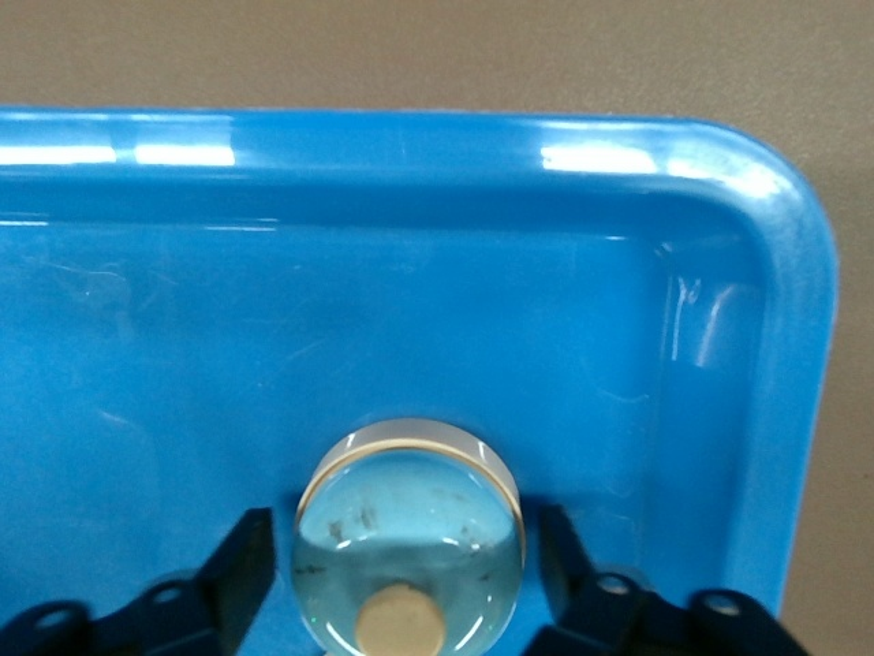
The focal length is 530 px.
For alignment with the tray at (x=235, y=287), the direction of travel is left.
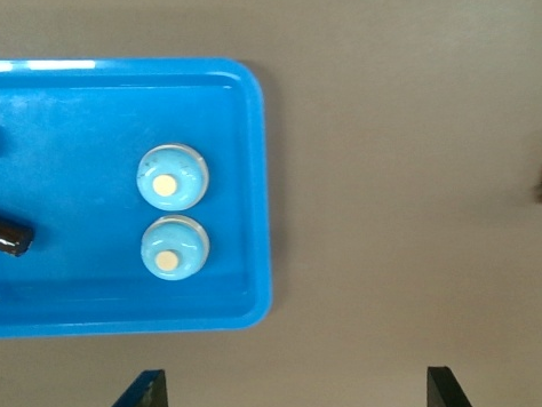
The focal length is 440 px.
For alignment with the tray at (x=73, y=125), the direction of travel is left.
